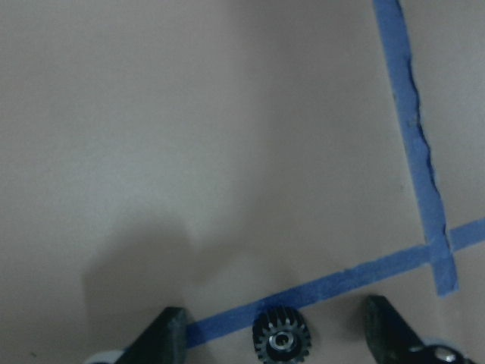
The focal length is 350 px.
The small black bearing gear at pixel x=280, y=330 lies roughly 2.9 centimetres from the fingertips.
